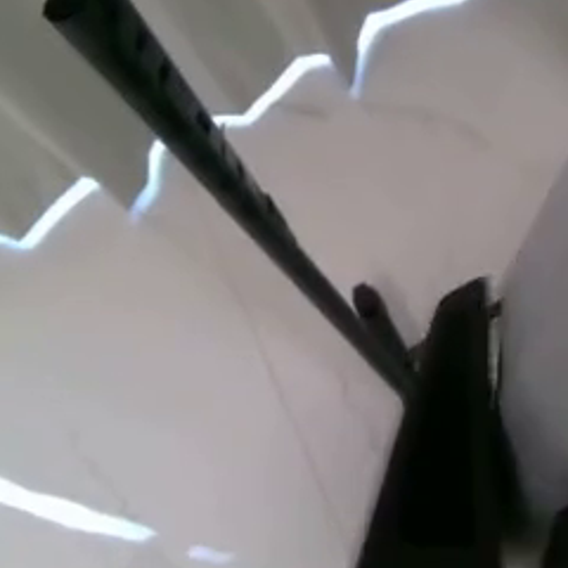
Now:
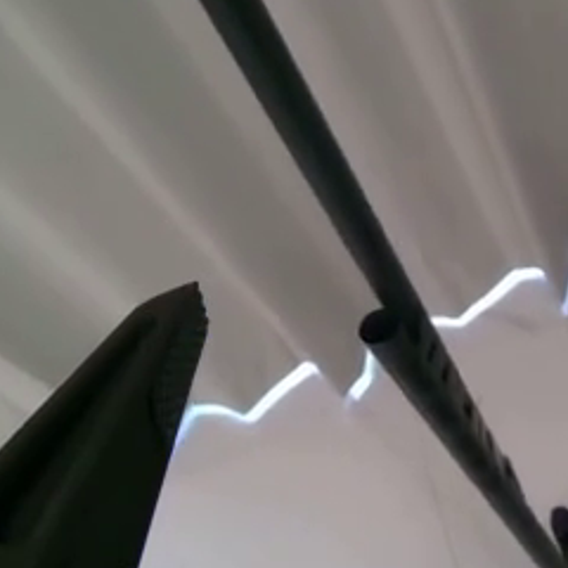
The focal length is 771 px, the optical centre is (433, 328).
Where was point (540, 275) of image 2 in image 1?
[326, 61]
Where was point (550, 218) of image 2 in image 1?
[329, 1]
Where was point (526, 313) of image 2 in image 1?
[314, 102]
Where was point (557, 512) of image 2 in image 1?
[358, 289]
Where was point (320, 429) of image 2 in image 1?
[108, 244]
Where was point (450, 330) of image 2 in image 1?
[234, 127]
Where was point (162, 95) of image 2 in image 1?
out of view
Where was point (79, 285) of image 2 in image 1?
out of view
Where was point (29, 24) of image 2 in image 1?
out of view
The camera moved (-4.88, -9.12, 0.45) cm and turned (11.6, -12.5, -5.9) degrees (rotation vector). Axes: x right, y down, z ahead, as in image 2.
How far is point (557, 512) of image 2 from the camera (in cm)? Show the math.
Same point in image 1: (358, 289)
Lens distortion: small
Without the rotation = (358, 289) rotated by (-11.6, 12.5, 5.9) degrees = (524, 448)
Shift in y = 448 - 512 = -64 px
Pixels from centre = 448 - 328 = 120 px
Depth = (focal length × move down - pixels from centre × move ahead) / shift = (771 × (-9.12) - 120 × 0.45) / (-64) = (-7031.52 - 54) / (-64) = -7085.52 / (-64) = 110.7 cm
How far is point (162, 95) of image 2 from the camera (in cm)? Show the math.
Same point in image 1: out of view, so can't triangulate
Depth by eye ≈ 96.7 cm
